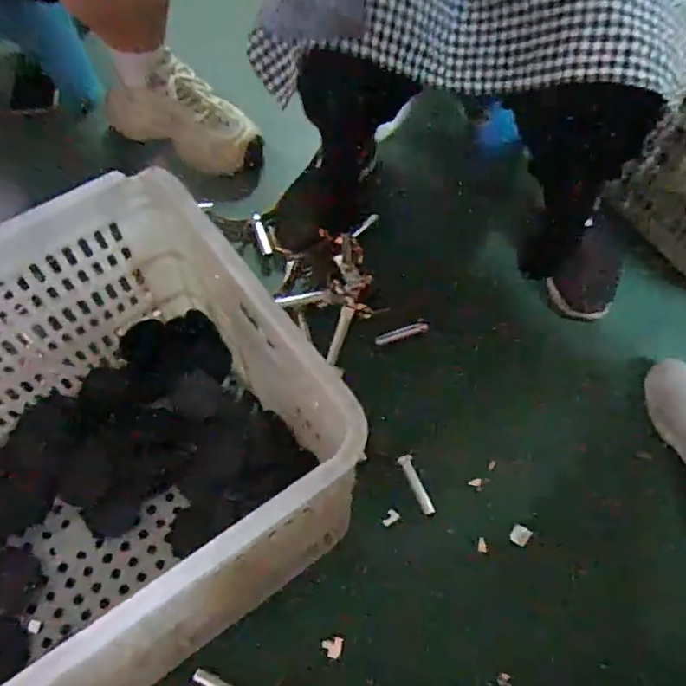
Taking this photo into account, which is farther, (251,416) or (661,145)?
(661,145)

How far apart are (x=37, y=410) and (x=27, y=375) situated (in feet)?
0.257

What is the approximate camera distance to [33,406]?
723 millimetres

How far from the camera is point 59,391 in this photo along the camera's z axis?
72.5 cm

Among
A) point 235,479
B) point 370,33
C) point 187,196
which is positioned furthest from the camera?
point 235,479

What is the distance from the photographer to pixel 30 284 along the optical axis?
1.921 feet

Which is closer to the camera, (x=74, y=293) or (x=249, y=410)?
(x=74, y=293)

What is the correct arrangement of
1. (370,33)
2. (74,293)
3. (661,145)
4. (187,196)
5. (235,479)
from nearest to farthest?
(370,33), (187,196), (74,293), (235,479), (661,145)

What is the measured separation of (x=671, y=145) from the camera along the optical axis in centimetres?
79.2

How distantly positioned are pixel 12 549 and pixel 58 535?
0.178 ft

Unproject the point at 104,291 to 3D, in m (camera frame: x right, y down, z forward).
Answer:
(-0.268, -0.058, 0.656)

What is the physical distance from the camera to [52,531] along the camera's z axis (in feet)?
2.205

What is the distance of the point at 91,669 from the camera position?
562mm

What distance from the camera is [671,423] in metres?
0.717

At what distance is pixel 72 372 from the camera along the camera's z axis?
0.705 meters

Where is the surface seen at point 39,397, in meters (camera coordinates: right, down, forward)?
(-0.373, 0.066, 0.717)

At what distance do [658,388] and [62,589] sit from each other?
0.754 m

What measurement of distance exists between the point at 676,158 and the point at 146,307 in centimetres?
73.2

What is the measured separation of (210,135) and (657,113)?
0.655m

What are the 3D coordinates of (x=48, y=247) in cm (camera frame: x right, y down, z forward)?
(-28.5, -9.3, 56.5)

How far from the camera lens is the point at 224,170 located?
0.948 metres

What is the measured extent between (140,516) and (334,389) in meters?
0.359
